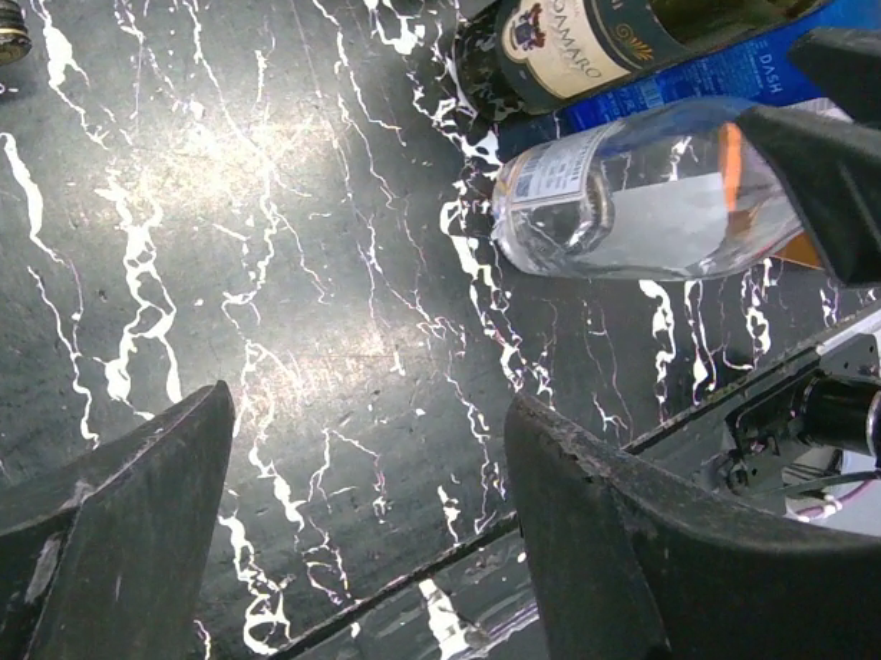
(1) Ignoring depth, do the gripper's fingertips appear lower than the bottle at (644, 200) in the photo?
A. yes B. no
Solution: A
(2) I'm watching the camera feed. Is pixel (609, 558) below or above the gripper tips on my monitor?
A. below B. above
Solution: A
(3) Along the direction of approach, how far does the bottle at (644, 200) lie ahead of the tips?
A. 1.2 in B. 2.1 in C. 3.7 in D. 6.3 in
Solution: D
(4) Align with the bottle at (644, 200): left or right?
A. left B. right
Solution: B
